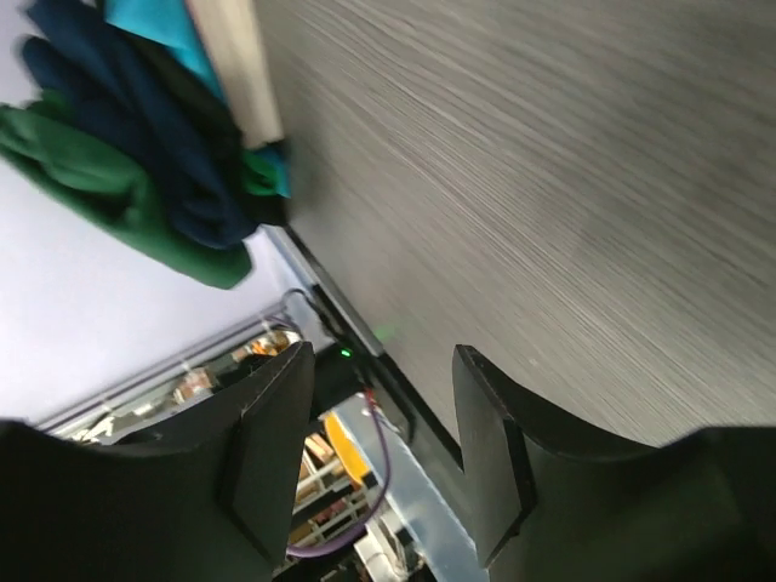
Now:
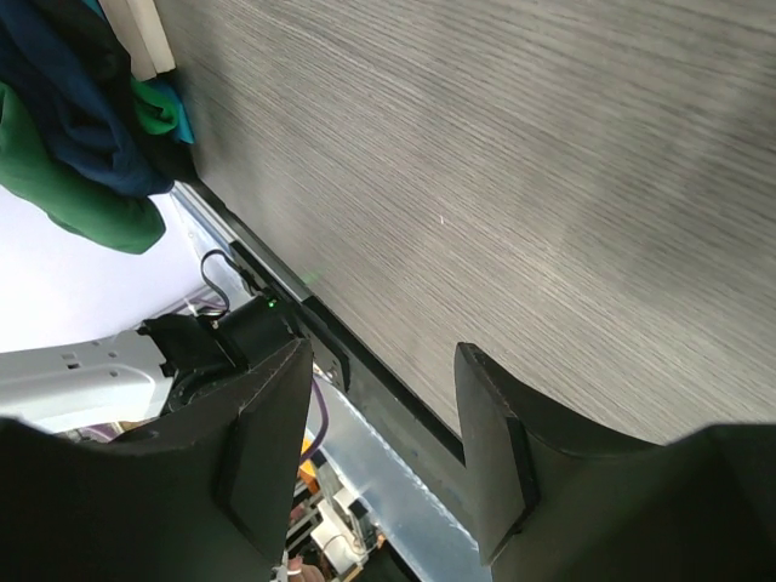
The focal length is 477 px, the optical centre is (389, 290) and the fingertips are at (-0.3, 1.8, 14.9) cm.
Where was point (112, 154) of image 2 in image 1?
[219, 225]
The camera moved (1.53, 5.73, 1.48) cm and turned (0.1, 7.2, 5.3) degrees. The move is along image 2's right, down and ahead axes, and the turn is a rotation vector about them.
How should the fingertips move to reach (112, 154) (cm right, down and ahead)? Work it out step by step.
Same point in image 1: (219, 225)
Lens distortion: small
Without the rotation = (219, 225) rotated by (-0.1, -7.2, -5.3) degrees = (142, 242)
Disparity in y = 242 - 154 = 88 px
Pixels from centre = 242 - 290 = -48 px
Depth = (focal length * move down - pixels from centre * move ahead) / disparity = (477 * 5.73 - (-48) * 1.48) / 88 = (2733.21 - (-71.04)) / 88 = 2804.25 / 88 = 31.9 cm
Right of the camera ≈ -18.9 cm
Down from the camera ≈ -9.2 cm
From the fingertips = (right, down, depth) - fingertips = (-18.9, -9.2, 31.9) - (-0.3, 1.8, 14.9) = (-18.6, -11.0, 17.0) cm
Is that point where the fingertips would close? no
